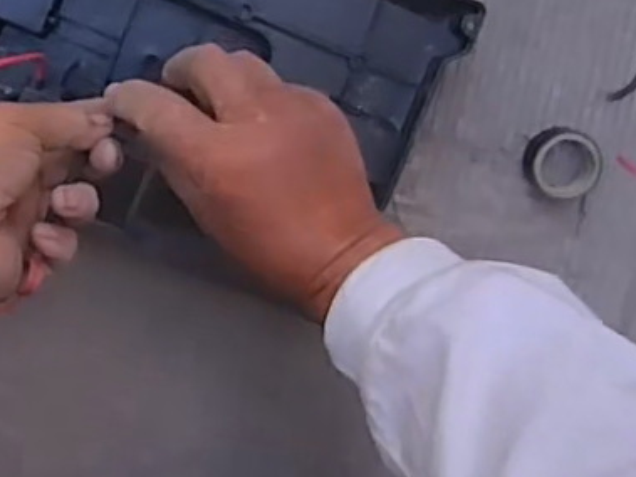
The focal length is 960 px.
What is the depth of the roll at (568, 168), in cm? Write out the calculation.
Opposite edges: (521, 163), (603, 163)
Actual size ≈ 5.1 cm
Apparent size = 603 − 521 = 82 px
Distance = focal length × actual size ÷ apparent size = 960 × 5.1 ÷ 82 = 59.7 cm
